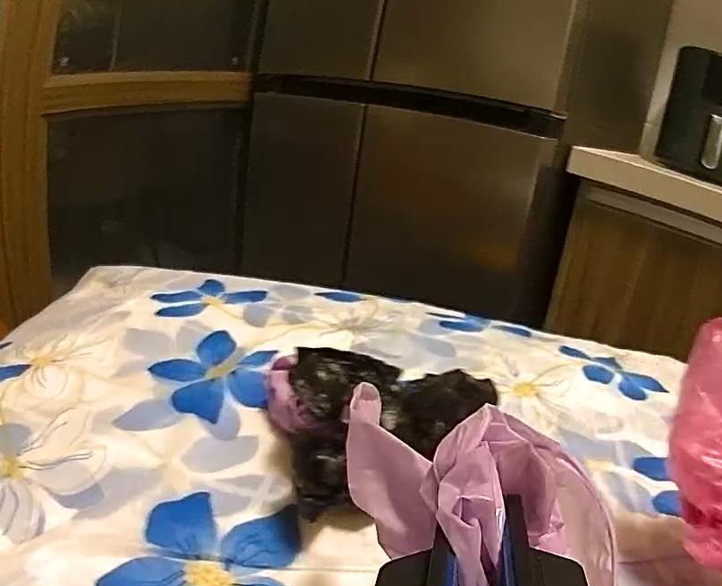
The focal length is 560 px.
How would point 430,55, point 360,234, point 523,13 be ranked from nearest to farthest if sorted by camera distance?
point 523,13 → point 430,55 → point 360,234

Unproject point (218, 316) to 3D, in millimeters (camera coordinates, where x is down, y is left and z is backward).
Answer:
(17, 119, -446)

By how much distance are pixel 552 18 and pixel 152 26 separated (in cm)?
82.7

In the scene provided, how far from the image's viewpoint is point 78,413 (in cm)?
29.4

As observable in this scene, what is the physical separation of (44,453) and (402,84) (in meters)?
0.864

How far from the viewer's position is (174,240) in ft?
4.265

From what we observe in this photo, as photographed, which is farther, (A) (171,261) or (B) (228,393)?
(A) (171,261)

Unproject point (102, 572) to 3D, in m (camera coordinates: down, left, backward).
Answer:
(0.109, 0.116, -0.192)

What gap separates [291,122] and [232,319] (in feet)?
2.648

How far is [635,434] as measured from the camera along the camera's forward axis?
33.4cm

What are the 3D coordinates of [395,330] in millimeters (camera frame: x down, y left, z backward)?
(31, -28, -451)

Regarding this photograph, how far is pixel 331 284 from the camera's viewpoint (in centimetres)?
116.7

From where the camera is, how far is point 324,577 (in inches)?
8.28

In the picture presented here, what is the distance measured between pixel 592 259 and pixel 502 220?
194mm

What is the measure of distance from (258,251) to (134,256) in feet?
0.984

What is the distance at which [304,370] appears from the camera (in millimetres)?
262

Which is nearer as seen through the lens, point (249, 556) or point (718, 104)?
point (249, 556)

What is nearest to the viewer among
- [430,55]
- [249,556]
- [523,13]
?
[249,556]

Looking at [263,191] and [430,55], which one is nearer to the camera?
[430,55]

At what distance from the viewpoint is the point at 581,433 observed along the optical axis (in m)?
0.331

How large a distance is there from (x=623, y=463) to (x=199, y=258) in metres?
1.241

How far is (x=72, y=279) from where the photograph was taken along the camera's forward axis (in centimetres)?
108.2

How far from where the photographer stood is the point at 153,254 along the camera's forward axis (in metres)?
1.261
